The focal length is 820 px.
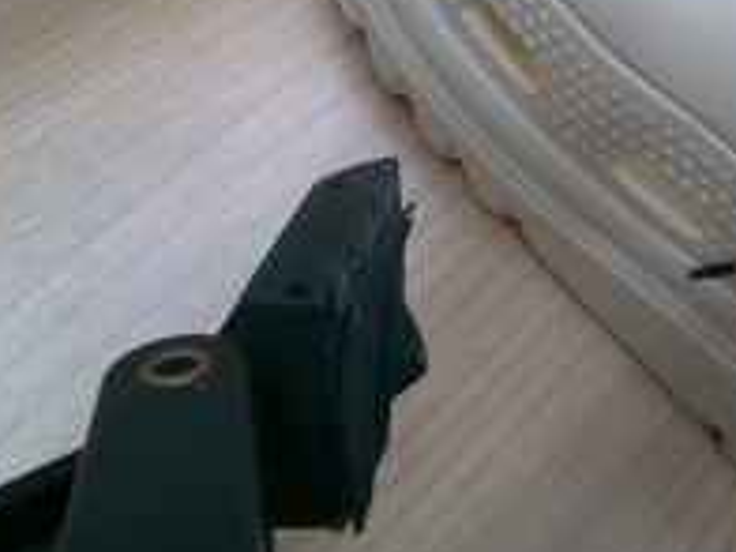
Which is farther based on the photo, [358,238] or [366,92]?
[366,92]

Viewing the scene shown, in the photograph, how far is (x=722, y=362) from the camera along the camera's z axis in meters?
0.134

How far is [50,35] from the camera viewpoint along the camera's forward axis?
15.8cm

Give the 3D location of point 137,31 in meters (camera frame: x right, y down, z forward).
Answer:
(-0.043, -0.046, 0.160)

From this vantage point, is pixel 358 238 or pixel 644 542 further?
pixel 644 542

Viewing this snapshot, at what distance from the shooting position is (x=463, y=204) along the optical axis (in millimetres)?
161

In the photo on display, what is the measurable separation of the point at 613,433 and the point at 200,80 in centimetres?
10.4

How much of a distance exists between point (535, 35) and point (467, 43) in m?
0.015

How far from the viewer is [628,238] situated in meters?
0.134

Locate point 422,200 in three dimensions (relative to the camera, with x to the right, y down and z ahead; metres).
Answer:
(0.011, -0.015, 0.160)

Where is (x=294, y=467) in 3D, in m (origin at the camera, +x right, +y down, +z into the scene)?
(-0.006, 0.018, 0.081)

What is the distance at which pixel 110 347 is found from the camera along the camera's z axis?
0.487 ft

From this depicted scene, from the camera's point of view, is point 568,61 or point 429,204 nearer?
point 568,61

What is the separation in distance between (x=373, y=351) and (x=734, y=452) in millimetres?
98

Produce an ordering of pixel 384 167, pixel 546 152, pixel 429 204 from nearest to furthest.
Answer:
pixel 384 167
pixel 546 152
pixel 429 204

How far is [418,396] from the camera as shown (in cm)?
15.3

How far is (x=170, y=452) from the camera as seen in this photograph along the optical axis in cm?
6.6

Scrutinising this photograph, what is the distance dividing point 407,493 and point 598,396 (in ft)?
0.136

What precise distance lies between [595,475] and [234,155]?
0.091m

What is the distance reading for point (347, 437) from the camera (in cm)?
8.0

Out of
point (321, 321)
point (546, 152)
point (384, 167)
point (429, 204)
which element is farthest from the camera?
point (429, 204)

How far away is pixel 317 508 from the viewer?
0.082 metres

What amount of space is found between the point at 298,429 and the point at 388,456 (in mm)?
74
